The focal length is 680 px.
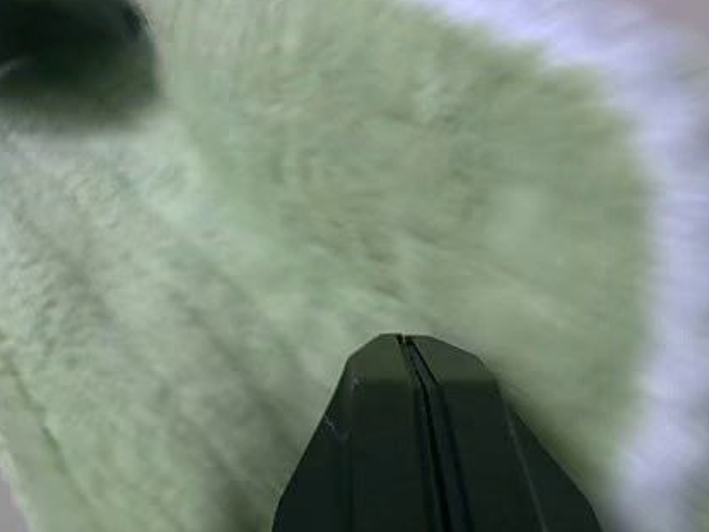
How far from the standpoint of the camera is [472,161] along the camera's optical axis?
0.09 metres

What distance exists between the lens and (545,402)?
0.265 ft

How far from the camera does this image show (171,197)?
0.395ft

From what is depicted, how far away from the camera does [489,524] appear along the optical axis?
0.197 feet

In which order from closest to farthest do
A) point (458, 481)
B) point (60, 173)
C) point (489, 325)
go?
point (458, 481)
point (489, 325)
point (60, 173)

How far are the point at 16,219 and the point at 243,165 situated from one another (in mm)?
40

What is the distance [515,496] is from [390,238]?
0.157ft

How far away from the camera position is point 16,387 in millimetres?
91

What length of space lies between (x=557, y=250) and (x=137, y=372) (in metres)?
0.06

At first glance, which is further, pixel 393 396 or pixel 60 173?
pixel 60 173

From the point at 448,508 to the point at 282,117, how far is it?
7.4 centimetres

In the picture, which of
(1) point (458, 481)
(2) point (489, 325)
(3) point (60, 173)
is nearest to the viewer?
(1) point (458, 481)

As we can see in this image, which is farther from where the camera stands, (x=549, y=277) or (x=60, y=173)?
(x=60, y=173)

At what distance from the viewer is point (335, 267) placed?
106 millimetres

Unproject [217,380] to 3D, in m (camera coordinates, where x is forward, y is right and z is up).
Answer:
(0.093, -0.019, -0.016)

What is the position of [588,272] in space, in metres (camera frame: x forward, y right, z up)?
(0.082, 0.028, -0.001)

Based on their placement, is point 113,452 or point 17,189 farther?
point 17,189

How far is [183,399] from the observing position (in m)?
0.09

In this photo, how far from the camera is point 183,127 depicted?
12.9cm

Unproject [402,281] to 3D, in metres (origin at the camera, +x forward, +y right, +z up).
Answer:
(0.101, 0.007, -0.002)

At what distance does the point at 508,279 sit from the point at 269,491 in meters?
0.04

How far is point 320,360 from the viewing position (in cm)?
9.7

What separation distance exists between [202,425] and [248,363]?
12 mm
